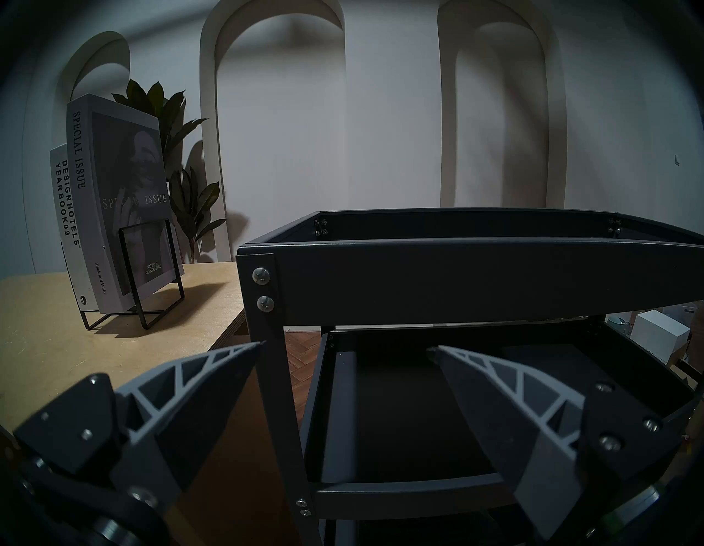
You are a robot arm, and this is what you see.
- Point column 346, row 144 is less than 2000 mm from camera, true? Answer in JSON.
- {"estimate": true}
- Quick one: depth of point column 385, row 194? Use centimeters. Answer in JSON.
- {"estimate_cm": 144}
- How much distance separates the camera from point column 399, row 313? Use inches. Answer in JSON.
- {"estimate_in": 7}
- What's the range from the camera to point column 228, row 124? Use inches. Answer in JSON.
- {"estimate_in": 59}
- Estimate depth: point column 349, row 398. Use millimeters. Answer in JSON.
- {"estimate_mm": 452}
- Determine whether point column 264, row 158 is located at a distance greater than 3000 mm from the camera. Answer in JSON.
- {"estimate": false}
